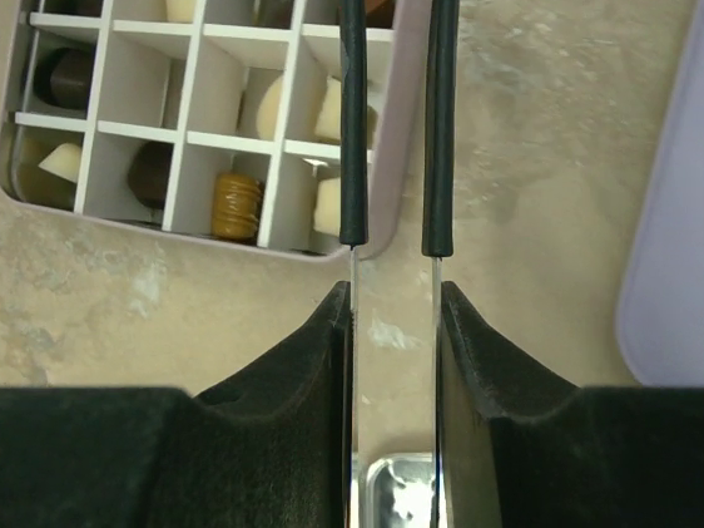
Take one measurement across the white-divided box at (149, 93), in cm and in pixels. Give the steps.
Physical span ≈ 15.1 cm
Edges: (6, 93), (322, 93)
Span in the image = 322 - 6 = 316 px
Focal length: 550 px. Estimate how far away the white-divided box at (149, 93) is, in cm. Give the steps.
Distance = focal length × physical span / span in the image = 550 × 15.1 / 316 = 26.3 cm
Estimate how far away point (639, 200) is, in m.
0.246
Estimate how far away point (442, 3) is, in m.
0.118
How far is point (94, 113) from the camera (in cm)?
24.4
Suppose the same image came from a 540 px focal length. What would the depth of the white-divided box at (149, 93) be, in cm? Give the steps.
Distance = focal length × physical span / span in the image = 540 × 15.1 / 316 = 25.8 cm
